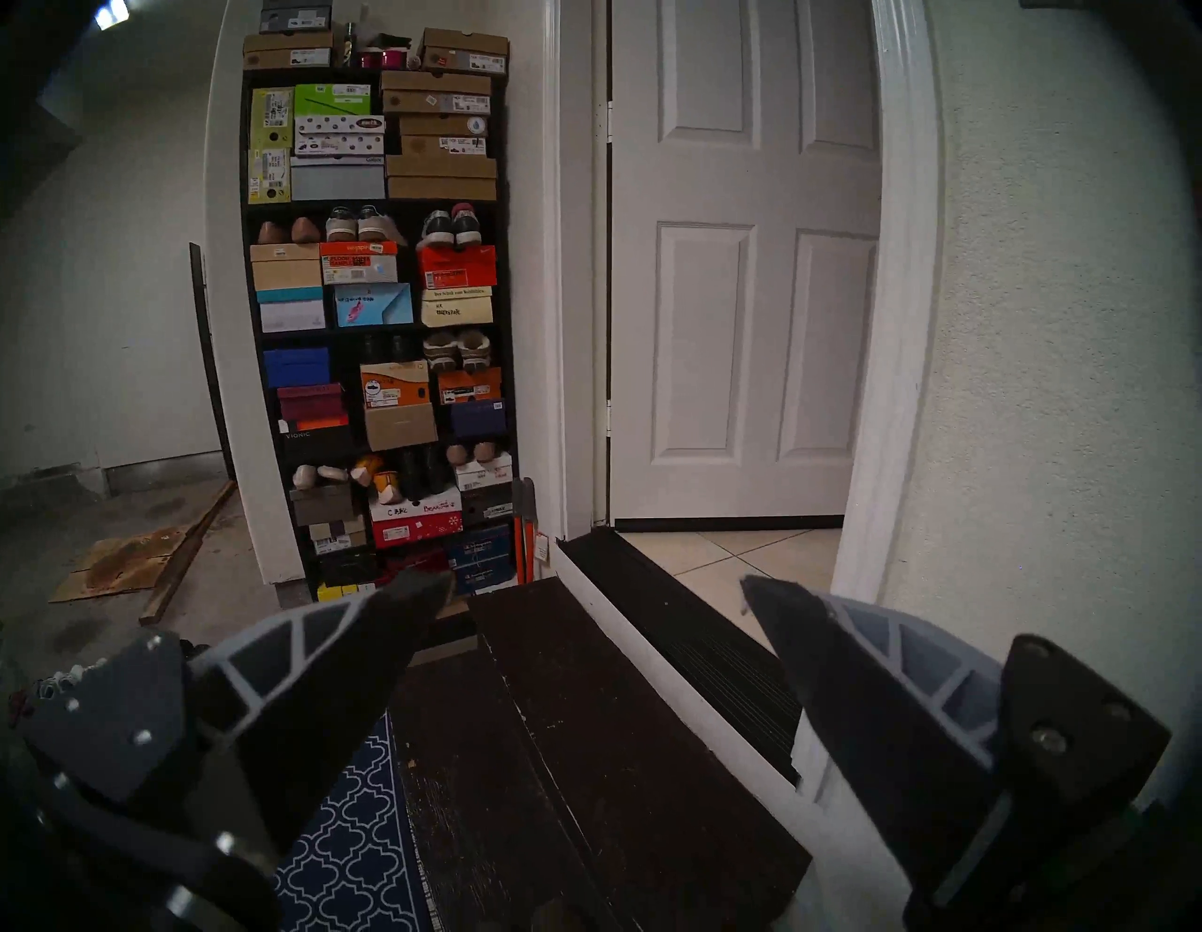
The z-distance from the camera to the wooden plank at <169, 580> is 192.2 centimetres.
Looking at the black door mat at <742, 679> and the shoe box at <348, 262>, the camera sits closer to the black door mat.
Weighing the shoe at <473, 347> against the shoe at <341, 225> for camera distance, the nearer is the shoe at <341, 225>.
